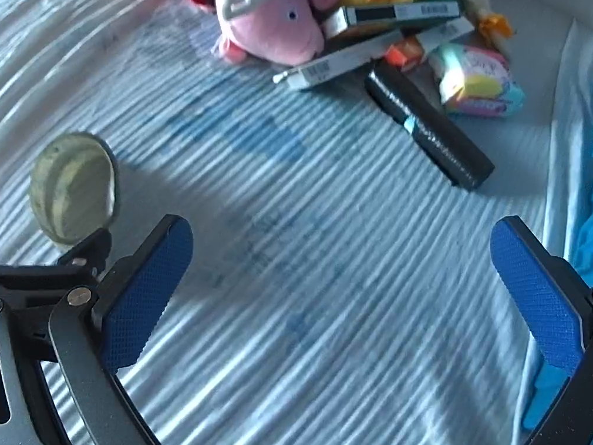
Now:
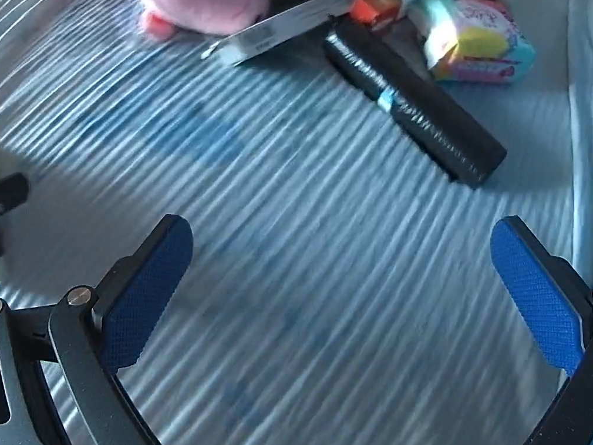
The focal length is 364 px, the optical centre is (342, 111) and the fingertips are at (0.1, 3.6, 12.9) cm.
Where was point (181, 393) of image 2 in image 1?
[254, 324]
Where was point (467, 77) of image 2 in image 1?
[470, 112]
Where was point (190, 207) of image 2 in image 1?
[267, 191]
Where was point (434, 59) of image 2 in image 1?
[446, 96]
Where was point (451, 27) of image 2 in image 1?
[460, 73]
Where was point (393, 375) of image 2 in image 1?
[406, 317]
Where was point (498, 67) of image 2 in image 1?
[493, 105]
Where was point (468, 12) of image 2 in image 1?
[474, 62]
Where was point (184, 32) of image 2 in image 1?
[255, 59]
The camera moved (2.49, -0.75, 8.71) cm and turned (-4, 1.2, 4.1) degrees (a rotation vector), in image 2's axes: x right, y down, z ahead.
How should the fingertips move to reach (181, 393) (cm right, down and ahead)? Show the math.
In image 1: (254, 324)
Lens distortion: too large to triangulate
Depth by eye ≈ 12.2 cm
Right of the camera ≈ -7.8 cm
Down from the camera ≈ 13.5 cm
Offset = (right, down, depth) − fingertips = (-7.8, 13.5, 12.2) − (0.1, 3.6, 12.9) = (-7.9, 9.9, -0.7) cm
Between the fingers? no
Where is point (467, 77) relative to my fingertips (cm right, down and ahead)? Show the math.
In image 1: (470, 112)
Lens distortion: small
Corrected for the turn = (470, 112) rotated by (4, -1.2, -4.1) degrees = (461, 78)
Disparity in x = 461 − 467 = -6 px, too small to triangulate
Depth by eye ≈ 26.3 cm
Right of the camera ≈ 9.4 cm
Down from the camera ≈ -2.6 cm
Offset = (right, down, depth) − fingertips = (9.4, -2.6, 26.3) − (0.1, 3.6, 12.9) = (9.3, -6.2, 13.4) cm
Between the fingers? no
